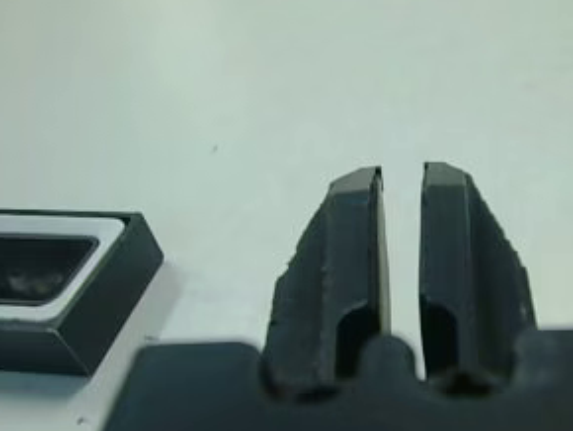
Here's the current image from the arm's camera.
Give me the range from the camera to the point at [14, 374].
Looks like 19.2cm.
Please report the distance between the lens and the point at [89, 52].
The depth is 37.2cm.
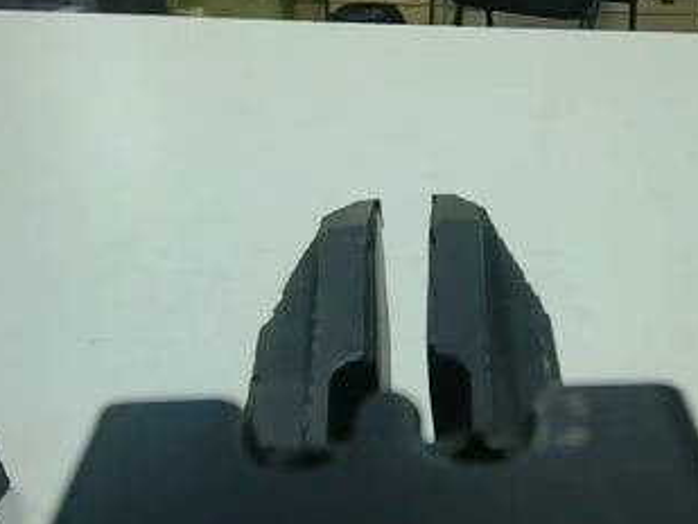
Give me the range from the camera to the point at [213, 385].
Looks like 25.5cm.
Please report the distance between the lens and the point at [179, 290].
The depth is 30.4cm.
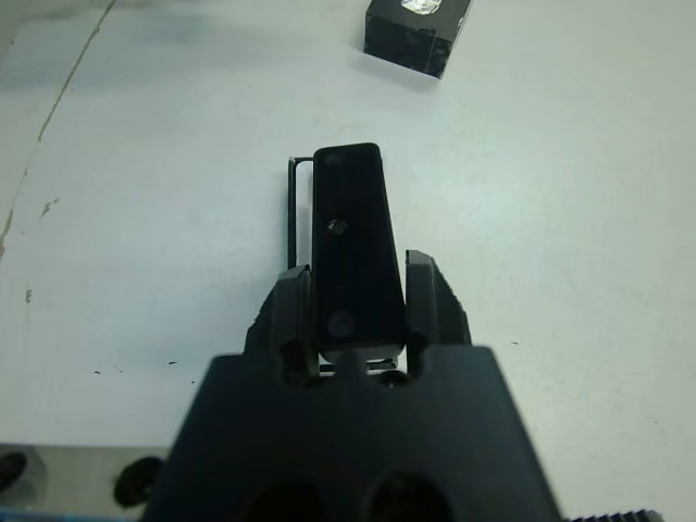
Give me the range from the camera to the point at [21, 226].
Looks like 17.2cm.
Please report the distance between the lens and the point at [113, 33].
The depth is 20.2cm.
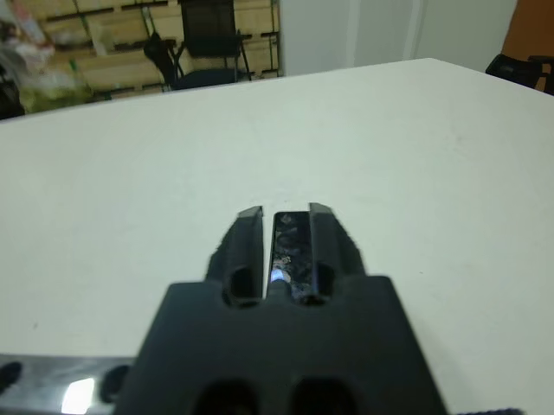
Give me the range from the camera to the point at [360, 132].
Looks like 31.8cm.
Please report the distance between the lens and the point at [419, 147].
The depth is 28.2cm.
